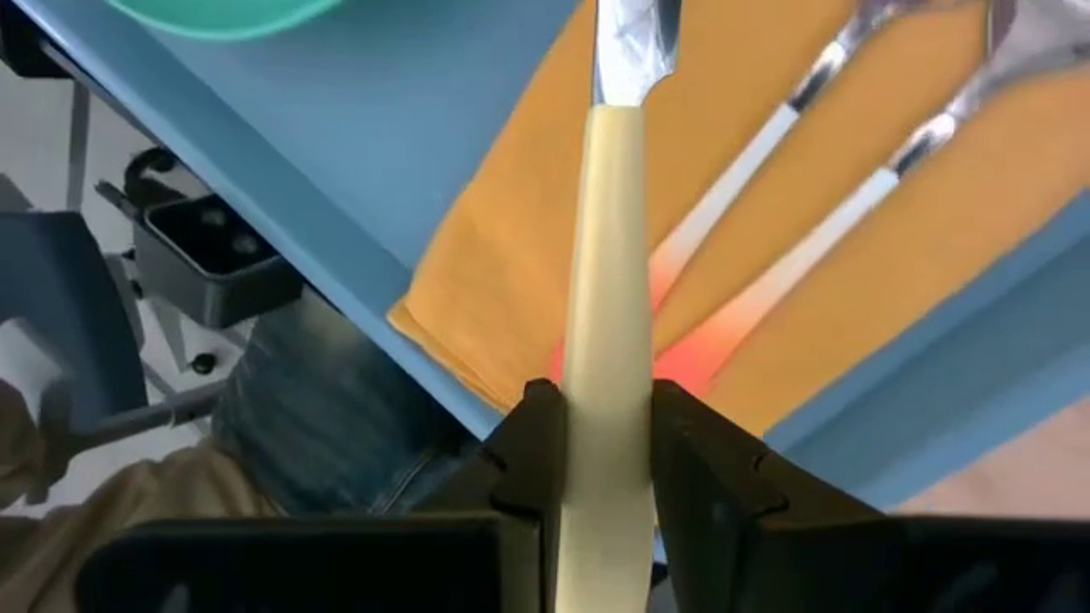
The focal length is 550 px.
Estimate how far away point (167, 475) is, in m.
0.559
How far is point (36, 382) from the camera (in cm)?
53.8
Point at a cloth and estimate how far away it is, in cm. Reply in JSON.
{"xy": [479, 312], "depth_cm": 18.8}
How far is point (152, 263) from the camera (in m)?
0.201
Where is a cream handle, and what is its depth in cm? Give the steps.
Pixel: (607, 504)
Edges: (565, 358), (651, 361)
Apparent span = √((651 − 565)² + (361 − 358)²) = 86 px
Real span ≈ 1.5 cm
Depth = focal length × real span / apparent span = 550 × 1.5 / 86 = 9.6 cm
